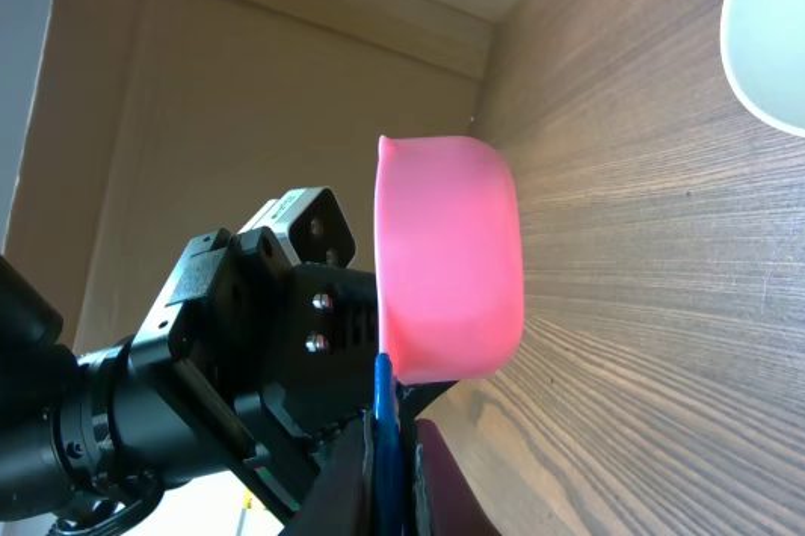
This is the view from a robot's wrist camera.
Prompt: What's the grasp width for the pink scoop in centimeters? Tell me briefly.
Response: About 3.4 cm.

Prompt: How long is the pink scoop at its longest point in centimeters? Answer in a sentence.
Response: I'd say 6.2 cm.

